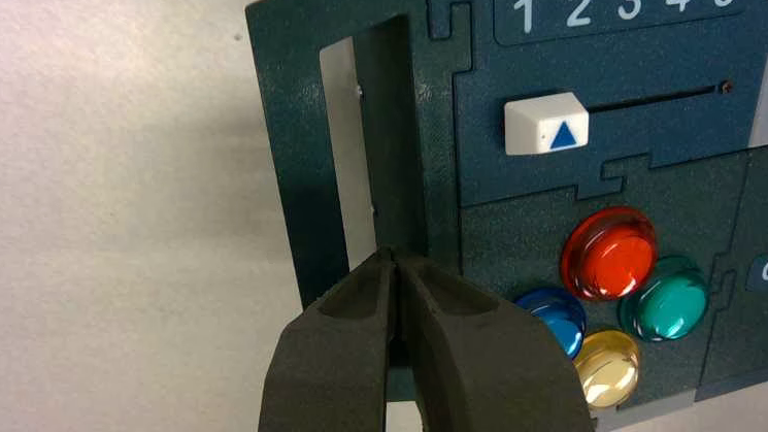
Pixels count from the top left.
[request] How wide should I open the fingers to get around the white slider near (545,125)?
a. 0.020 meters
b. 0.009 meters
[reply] a
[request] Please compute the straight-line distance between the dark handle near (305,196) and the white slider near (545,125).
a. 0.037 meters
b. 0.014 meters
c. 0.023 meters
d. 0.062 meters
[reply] d
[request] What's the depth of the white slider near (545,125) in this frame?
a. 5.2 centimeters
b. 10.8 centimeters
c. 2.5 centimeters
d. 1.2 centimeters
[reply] b
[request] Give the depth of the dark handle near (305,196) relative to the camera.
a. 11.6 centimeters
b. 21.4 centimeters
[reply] a
